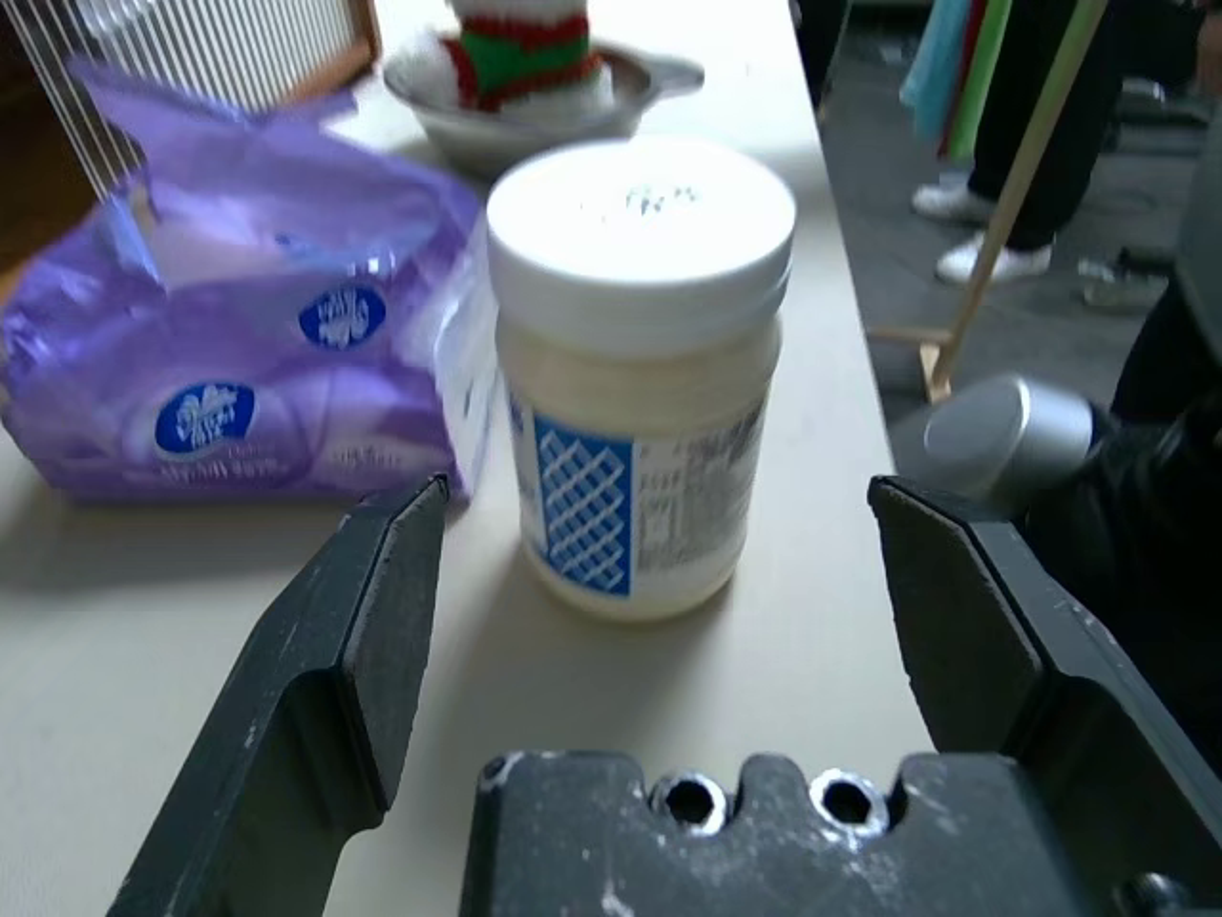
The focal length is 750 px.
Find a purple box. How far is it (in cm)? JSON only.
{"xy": [237, 362], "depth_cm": 17.5}
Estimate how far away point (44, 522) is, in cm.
19.9
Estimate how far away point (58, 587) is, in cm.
18.4
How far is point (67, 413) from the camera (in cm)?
16.9
